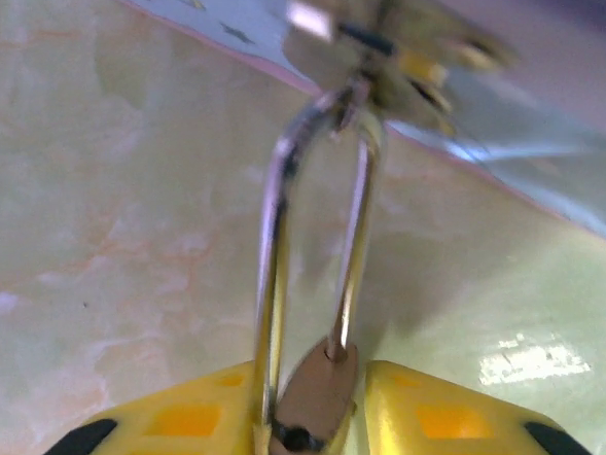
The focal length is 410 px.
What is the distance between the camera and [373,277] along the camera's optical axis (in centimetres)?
9.6

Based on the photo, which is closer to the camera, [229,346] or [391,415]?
[391,415]

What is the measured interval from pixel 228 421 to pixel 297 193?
5.2cm

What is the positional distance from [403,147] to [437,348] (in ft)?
0.16

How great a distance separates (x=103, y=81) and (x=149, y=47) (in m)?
0.01

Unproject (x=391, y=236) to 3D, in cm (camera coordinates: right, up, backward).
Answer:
(2.1, -0.2, -9.5)

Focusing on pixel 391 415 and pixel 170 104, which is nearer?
pixel 391 415

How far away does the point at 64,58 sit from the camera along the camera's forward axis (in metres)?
0.10

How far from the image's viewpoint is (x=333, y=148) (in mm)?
95

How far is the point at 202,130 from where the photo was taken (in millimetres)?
100

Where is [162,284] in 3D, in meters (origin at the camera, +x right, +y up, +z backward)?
(-0.036, -0.015, -0.105)

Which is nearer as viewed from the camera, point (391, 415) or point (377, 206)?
point (391, 415)

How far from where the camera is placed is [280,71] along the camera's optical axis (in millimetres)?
95

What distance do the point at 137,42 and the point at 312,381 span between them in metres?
0.09

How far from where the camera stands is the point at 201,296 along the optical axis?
0.10m

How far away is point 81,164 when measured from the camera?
10.5 centimetres

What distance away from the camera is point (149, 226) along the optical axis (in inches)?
4.09
